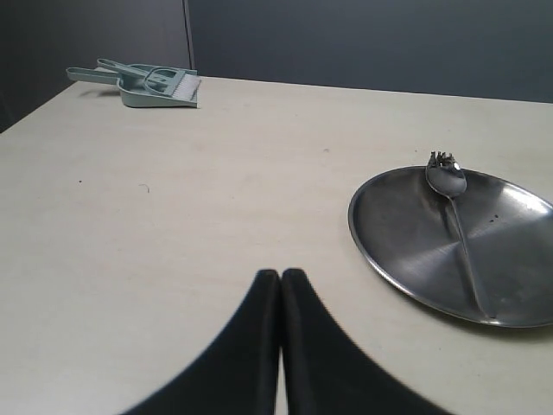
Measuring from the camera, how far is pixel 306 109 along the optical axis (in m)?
0.605

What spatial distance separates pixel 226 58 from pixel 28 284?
751 millimetres

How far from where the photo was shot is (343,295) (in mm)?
337

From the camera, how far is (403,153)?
51.1 cm

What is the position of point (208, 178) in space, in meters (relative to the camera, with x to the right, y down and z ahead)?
(-0.072, -0.011, 0.461)

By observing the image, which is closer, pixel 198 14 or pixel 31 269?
pixel 31 269

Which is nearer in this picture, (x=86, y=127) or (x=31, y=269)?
(x=31, y=269)

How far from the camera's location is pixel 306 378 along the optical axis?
68 mm

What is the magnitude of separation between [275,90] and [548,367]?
1.617 ft

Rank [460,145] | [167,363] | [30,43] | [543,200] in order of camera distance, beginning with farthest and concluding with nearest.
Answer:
1. [30,43]
2. [460,145]
3. [543,200]
4. [167,363]

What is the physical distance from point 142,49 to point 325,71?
1.509ft

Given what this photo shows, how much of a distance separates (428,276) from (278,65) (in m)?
0.709

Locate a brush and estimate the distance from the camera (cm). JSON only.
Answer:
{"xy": [156, 85], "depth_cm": 62.8}

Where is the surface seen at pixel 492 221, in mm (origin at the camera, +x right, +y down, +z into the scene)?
(207, 32, 407)

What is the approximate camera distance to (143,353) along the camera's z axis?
29.3cm

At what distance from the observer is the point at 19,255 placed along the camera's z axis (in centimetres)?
36.4

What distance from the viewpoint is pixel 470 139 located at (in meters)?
0.541

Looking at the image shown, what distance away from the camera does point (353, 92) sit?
2.144 ft
